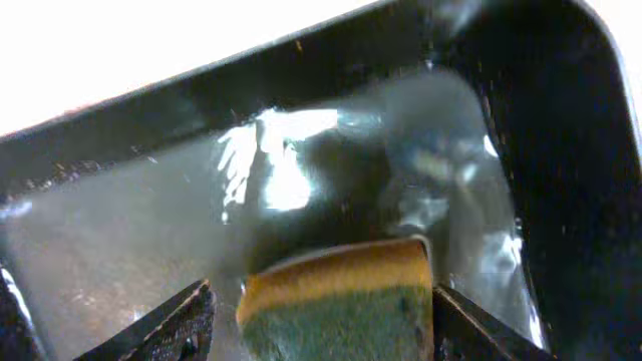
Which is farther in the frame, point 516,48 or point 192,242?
point 192,242

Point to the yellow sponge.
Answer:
[336,273]

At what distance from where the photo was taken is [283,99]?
0.324 feet

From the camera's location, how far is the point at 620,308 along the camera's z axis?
0.072m

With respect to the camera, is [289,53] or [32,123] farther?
[32,123]

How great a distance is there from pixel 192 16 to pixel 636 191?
122 mm

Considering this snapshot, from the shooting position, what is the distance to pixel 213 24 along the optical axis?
10.4 cm

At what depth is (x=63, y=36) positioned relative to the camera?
4.26 inches

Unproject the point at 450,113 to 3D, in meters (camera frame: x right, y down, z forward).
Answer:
(0.041, -0.020, 0.099)

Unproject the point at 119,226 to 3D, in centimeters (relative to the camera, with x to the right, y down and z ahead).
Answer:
(-6.7, 1.6, 10.9)

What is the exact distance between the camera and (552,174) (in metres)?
0.080

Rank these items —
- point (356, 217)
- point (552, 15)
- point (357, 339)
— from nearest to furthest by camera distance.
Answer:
point (552, 15) < point (357, 339) < point (356, 217)

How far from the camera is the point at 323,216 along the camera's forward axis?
0.346ft

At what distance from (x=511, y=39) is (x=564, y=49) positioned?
0.040 ft

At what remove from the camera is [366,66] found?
0.093 metres

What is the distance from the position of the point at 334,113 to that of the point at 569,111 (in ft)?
0.194

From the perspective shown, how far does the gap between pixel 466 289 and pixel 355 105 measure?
68 mm

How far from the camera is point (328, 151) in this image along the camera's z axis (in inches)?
4.05
